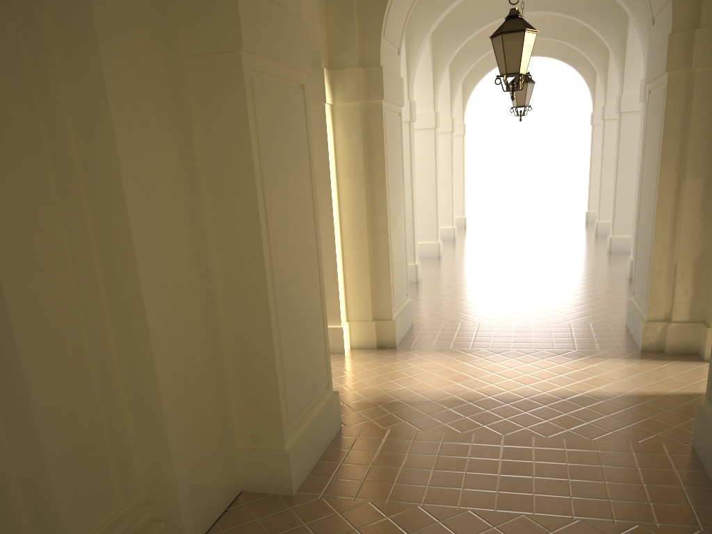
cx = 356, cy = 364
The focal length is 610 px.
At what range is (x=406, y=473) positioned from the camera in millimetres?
5653

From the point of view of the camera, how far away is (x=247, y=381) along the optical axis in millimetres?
5204

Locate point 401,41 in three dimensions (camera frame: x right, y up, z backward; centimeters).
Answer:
(70, 494, -933)

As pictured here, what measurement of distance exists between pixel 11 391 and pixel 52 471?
550 millimetres

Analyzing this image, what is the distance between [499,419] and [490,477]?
4.26 feet

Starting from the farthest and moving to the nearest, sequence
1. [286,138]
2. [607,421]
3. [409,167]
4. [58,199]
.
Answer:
[409,167], [607,421], [286,138], [58,199]

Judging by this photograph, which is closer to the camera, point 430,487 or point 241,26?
point 241,26

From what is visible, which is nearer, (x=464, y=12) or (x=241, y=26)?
(x=241, y=26)

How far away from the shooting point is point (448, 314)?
1127 cm

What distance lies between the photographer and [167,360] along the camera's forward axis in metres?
4.33

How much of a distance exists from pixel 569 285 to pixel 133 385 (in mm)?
10809

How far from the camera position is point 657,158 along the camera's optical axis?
7.98 m

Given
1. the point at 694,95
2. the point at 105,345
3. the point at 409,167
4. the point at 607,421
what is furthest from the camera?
the point at 409,167

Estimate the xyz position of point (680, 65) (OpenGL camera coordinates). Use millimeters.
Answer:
(3934, 3620, -7385)

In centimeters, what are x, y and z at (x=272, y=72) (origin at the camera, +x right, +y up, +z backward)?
(-67, 234, -488)

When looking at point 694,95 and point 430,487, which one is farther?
point 694,95

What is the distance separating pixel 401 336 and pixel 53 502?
22.1ft

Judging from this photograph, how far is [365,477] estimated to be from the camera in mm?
5630

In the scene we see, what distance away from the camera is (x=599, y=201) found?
19.8 metres

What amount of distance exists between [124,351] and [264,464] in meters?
1.70

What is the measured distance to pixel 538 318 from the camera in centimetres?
1057

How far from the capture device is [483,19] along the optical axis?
1573cm

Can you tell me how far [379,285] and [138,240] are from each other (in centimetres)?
563
